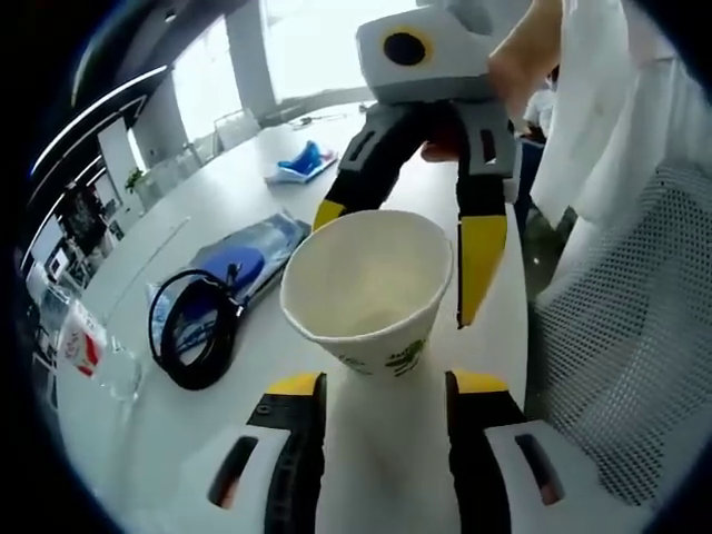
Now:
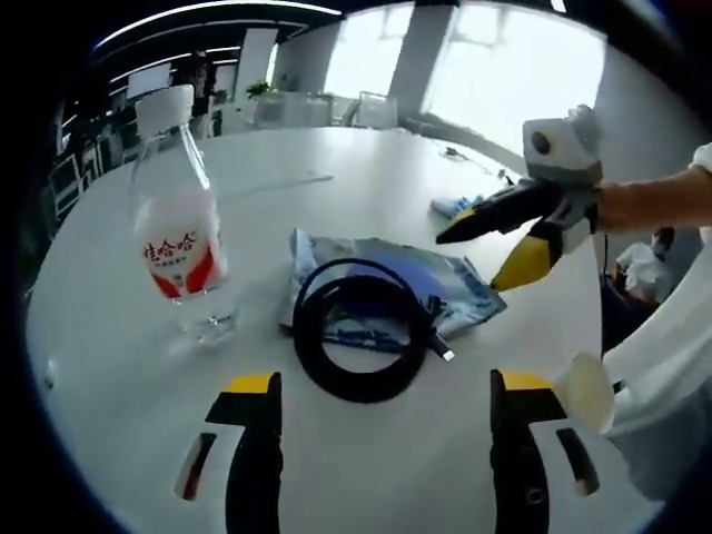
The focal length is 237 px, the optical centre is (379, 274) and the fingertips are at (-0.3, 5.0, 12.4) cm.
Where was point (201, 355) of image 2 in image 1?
[135, 410]
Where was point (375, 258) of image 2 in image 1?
[196, 265]
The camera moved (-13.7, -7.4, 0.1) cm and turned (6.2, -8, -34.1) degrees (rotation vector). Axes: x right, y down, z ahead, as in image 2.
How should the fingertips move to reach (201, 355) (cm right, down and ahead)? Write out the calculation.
Same point in image 1: (135, 410)
Lens distortion: too large to triangulate
Estimated depth ≈ 13.9 cm
Right of the camera ≈ -14.0 cm
Down from the camera ≈ 6.4 cm
From the fingertips = (right, down, depth) - fingertips = (-14.0, 6.4, 13.9) - (-0.3, 5.0, 12.4) = (-13.7, 1.4, 1.5) cm
Between the fingers? no
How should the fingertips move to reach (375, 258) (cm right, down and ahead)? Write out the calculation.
Same point in image 1: (196, 265)
Lens distortion: too large to triangulate
Estimated depth ≈ 25.2 cm
Right of the camera = (x - centre x) * depth / focal length = (375 - 379) * 25.2 / 237 = -0.4 cm
Down from the camera = (y - centre y) * depth / focal length = (258 - 274) * 25.2 / 237 = -1.7 cm
From the fingertips = (right, down, depth) - fingertips = (-0.4, -1.7, 25.2) - (-0.3, 5.0, 12.4) = (-0.1, -6.7, 12.8) cm
Between the fingers? no
